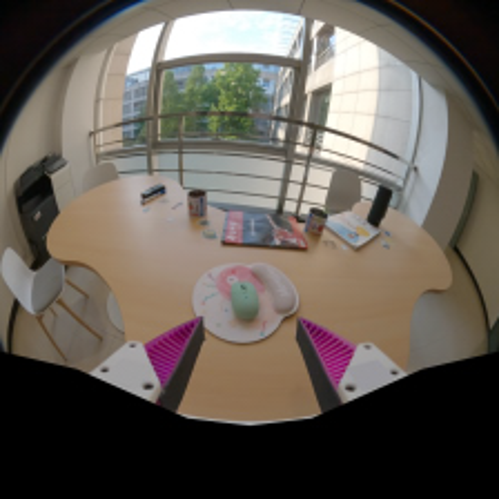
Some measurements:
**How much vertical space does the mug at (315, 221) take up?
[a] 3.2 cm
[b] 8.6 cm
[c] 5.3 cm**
b

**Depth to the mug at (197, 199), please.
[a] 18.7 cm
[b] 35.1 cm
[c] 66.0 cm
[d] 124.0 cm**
c

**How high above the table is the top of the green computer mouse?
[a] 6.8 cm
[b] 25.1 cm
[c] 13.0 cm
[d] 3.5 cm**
d

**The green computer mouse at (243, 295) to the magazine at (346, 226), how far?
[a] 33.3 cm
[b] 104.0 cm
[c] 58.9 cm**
c

